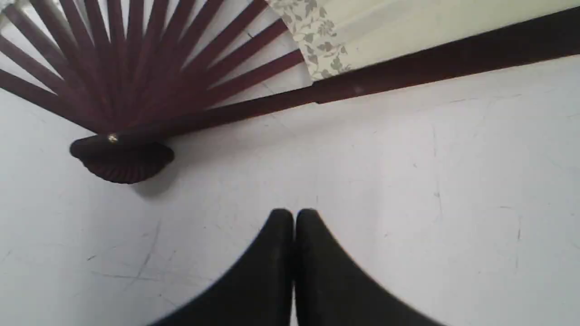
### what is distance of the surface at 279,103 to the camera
226 mm

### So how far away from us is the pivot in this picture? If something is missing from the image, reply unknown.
229 mm

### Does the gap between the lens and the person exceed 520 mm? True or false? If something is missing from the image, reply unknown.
unknown

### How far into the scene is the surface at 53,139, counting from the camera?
254 mm

